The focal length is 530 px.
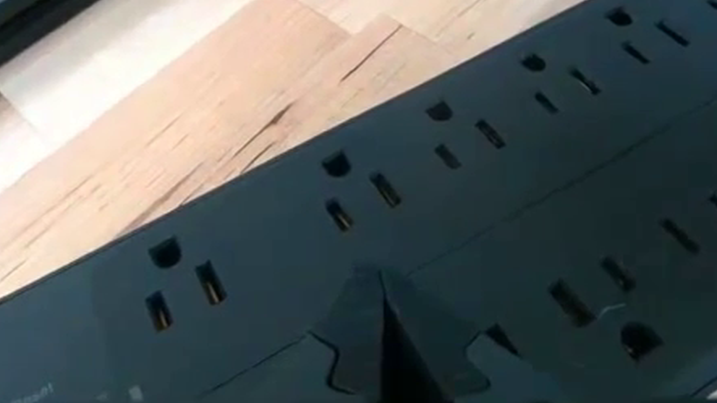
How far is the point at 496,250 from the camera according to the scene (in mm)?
129

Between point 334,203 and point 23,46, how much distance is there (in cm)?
14.9

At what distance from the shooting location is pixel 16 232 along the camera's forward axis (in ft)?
0.518

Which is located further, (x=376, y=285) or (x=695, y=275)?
(x=695, y=275)

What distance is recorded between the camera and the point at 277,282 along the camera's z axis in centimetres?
12.9

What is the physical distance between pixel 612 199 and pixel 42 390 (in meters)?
0.144

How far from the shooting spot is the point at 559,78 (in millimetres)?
153

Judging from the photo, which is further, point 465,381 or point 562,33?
point 562,33

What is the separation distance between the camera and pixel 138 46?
0.642 feet

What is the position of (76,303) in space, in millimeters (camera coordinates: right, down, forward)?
(-72, 26, 129)

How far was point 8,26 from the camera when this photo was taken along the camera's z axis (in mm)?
193

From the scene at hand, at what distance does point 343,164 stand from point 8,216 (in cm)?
11.0

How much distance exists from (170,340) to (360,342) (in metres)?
0.070

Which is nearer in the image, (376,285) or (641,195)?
(376,285)

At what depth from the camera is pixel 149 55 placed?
0.193 metres

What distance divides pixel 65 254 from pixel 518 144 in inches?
5.35

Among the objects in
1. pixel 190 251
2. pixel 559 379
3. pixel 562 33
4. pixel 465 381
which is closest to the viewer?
pixel 465 381

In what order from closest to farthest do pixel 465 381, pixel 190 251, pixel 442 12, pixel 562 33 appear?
pixel 465 381 → pixel 190 251 → pixel 562 33 → pixel 442 12

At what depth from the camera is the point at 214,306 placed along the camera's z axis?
12.6cm

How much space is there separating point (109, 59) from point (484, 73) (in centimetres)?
13.7

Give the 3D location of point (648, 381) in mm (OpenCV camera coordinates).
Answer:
(60, 38, 112)

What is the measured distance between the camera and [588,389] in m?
0.112

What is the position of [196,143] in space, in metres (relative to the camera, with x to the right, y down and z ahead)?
(-0.054, -0.019, 0.172)
